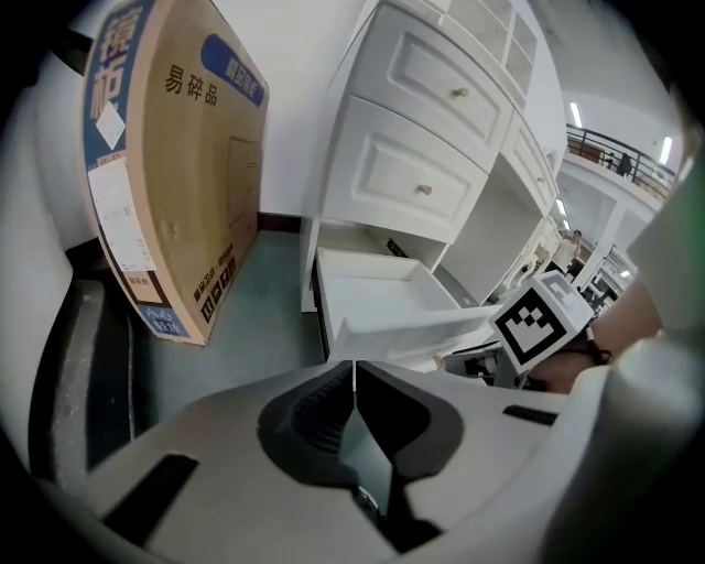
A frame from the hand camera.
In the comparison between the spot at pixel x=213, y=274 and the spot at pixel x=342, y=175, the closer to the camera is the spot at pixel x=342, y=175.
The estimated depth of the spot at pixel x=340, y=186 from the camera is 27.2 centimeters.
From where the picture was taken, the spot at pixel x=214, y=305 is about 36.6 centimeters away.
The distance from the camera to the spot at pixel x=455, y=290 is 90.2 centimeters.
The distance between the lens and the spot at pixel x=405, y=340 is 19.0 centimeters.
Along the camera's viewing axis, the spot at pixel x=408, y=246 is 61.1 centimeters out.
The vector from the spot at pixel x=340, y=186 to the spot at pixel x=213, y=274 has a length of 38.1 centimeters.
